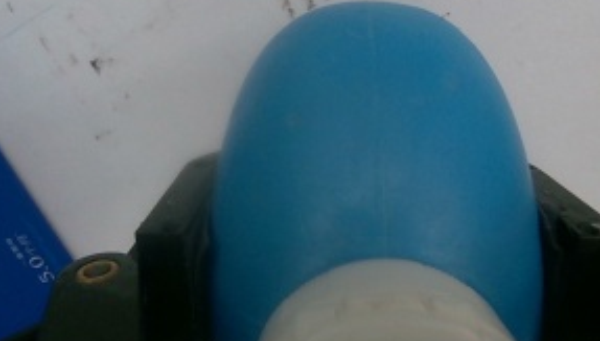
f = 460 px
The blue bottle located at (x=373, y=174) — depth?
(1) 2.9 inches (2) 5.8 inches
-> 1
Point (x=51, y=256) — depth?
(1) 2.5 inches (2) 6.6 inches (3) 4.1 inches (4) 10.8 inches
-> 4
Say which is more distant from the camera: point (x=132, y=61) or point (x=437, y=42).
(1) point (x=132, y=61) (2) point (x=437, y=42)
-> 1
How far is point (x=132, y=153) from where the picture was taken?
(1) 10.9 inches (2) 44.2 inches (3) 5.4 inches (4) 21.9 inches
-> 1
